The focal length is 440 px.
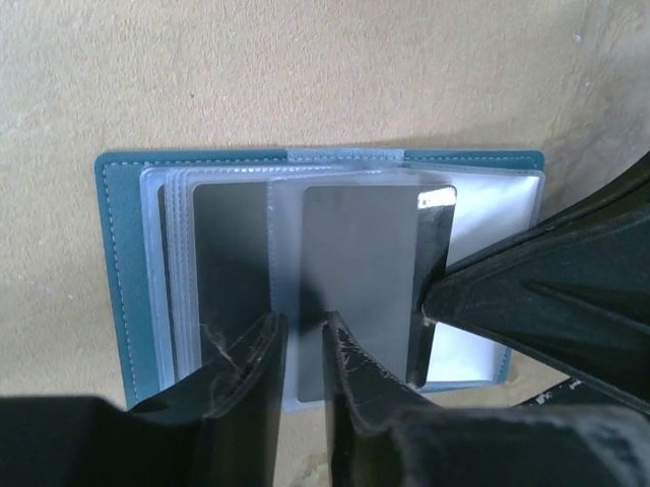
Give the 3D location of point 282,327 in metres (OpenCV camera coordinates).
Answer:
(-0.013, 0.026, 0.136)

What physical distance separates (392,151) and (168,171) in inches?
3.10

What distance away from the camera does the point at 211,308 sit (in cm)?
14.4

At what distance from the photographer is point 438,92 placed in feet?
0.523

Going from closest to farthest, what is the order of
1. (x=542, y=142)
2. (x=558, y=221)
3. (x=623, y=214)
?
(x=623, y=214) < (x=558, y=221) < (x=542, y=142)

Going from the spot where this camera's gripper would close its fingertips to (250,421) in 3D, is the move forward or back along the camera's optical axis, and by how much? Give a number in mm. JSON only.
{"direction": "back", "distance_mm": 68}

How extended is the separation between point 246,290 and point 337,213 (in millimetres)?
40

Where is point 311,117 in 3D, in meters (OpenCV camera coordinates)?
(-0.005, -0.042, 0.146)

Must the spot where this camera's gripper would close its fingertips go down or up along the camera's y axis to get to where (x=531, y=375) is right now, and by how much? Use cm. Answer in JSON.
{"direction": "down", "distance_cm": 4.4}

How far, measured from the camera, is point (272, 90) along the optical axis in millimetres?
139

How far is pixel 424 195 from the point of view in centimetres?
15.2

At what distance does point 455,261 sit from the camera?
16.5 centimetres

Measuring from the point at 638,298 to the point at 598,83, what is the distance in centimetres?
10.1

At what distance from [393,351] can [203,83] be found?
117 mm

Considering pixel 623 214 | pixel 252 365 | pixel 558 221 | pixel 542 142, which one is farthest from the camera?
pixel 542 142

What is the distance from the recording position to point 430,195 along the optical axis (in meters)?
0.153

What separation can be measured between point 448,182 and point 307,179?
0.052 meters

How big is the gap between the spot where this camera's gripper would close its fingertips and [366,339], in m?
0.030

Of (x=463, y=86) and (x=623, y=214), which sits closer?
(x=623, y=214)

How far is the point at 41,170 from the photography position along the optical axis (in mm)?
124

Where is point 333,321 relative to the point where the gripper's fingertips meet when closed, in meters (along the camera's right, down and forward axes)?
(0.010, -0.003, -0.019)

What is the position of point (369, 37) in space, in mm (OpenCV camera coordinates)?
(15, -68, 144)

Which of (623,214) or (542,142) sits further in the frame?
(542,142)

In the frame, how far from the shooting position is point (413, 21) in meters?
0.148

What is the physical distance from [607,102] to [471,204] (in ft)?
0.286

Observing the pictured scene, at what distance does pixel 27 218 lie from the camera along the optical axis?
0.127 metres

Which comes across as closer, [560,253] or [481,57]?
[560,253]
